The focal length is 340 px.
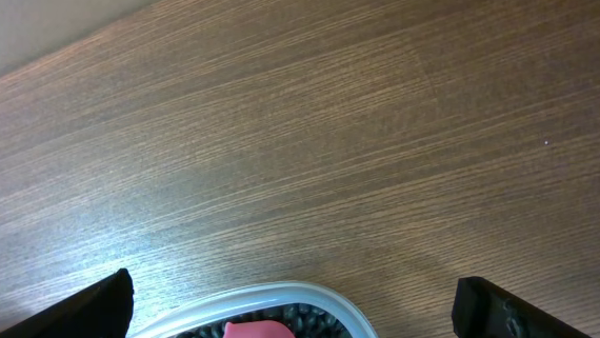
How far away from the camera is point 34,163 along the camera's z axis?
0.332 meters

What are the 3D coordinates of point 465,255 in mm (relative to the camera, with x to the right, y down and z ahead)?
(110, 57, 227)

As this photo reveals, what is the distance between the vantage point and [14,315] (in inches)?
11.81

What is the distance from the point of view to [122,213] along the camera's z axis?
0.296 m

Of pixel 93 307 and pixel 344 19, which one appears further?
pixel 344 19

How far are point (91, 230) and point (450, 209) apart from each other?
0.974ft

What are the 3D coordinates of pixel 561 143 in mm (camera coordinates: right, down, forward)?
(175, -17, 227)

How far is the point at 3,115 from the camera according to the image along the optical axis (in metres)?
0.356

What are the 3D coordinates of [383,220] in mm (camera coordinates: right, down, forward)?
(60, 37, 244)

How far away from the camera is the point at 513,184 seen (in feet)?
0.751

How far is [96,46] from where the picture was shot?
13.57 inches

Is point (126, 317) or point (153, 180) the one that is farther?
point (153, 180)

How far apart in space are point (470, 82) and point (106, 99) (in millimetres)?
322

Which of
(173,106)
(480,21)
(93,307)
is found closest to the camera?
(93,307)

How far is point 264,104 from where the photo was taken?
286 mm

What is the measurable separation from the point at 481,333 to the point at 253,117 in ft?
0.766

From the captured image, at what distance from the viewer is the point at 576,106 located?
0.753ft

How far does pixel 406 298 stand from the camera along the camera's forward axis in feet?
0.753

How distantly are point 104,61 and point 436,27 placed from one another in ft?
1.020

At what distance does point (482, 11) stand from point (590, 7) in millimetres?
69

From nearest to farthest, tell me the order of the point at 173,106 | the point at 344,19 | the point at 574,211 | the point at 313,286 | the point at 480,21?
the point at 313,286, the point at 574,211, the point at 480,21, the point at 344,19, the point at 173,106

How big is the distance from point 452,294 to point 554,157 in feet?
0.374

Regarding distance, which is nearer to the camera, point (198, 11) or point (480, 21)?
point (480, 21)
